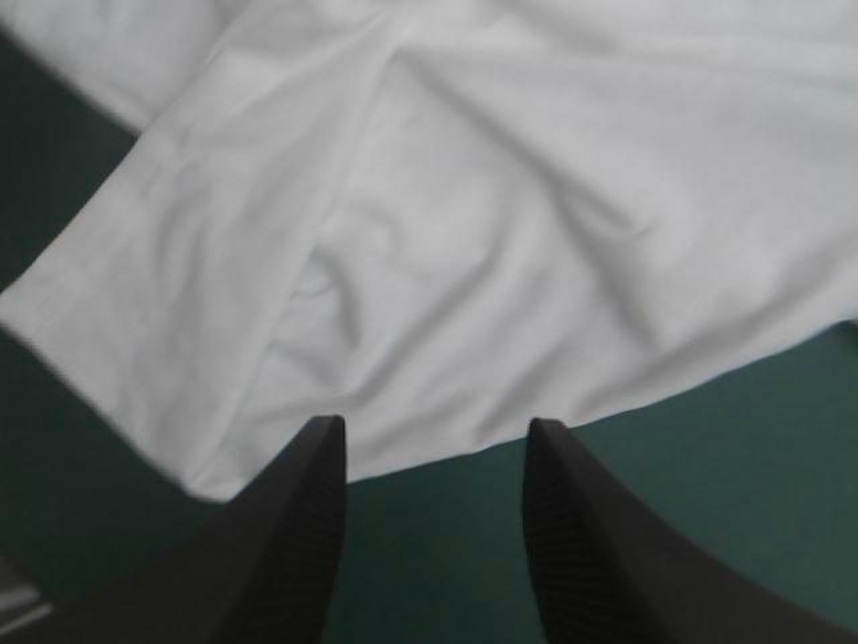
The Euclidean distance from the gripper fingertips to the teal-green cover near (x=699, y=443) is 187 mm.
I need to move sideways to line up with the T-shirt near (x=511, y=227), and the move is 32 mm right.
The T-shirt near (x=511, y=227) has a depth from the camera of 271 mm.
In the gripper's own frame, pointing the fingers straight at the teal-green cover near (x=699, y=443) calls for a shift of 109 mm right and 81 mm down.
